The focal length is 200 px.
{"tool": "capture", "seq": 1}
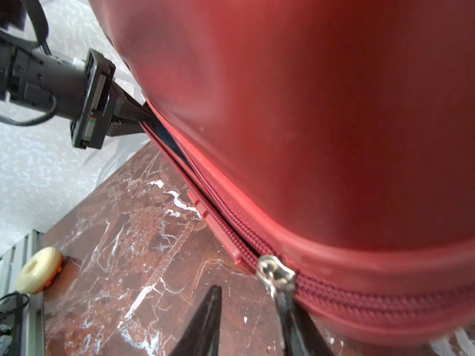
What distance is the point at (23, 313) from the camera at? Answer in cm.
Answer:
32.6
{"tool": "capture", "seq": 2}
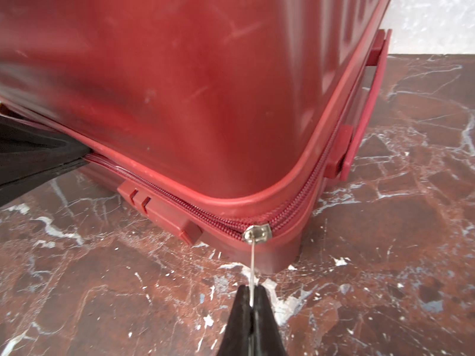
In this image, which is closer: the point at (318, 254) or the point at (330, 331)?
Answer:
point at (330, 331)
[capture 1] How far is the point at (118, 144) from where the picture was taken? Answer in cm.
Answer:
61.2
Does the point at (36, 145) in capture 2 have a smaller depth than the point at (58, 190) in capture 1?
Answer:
yep
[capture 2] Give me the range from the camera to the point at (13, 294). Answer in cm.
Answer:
26.6
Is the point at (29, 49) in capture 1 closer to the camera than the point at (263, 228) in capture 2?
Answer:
nope
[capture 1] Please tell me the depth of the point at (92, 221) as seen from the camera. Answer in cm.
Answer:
43.0
